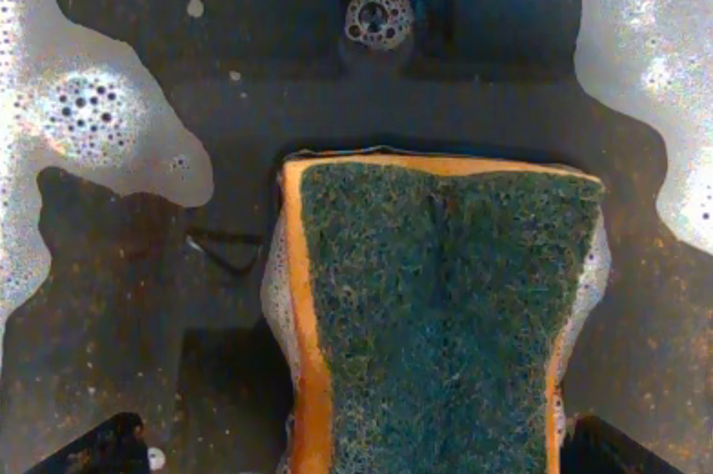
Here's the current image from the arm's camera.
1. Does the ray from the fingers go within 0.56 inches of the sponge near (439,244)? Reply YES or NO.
NO
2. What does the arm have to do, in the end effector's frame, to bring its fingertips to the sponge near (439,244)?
right by 0.5 inches, up by 1.2 inches, forward by 0.5 inches
